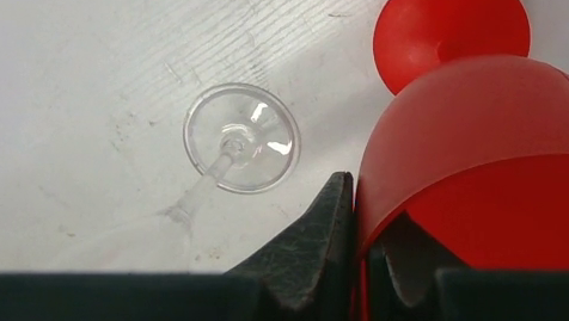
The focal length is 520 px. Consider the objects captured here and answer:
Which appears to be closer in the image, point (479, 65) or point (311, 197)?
point (479, 65)

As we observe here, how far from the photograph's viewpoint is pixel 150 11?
0.290 meters

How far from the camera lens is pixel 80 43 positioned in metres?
0.308

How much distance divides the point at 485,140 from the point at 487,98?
19mm

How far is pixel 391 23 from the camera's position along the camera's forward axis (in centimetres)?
24.2

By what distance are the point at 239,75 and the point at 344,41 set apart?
6.3 centimetres

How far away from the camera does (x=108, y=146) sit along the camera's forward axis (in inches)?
13.22

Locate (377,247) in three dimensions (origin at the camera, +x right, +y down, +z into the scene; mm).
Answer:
(16, 15, 91)

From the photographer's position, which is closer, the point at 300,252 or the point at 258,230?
the point at 300,252

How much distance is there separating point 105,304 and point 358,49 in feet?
0.820

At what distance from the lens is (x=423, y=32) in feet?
0.775

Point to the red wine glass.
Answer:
(533, 153)

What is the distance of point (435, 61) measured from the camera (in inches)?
9.34

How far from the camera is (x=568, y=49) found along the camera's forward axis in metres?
0.242

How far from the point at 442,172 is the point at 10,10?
29.6 centimetres

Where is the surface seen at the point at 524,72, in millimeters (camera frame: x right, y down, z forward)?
(59, -21, 119)

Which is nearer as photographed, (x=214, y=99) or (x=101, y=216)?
(x=214, y=99)

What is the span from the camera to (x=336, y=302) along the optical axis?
81mm
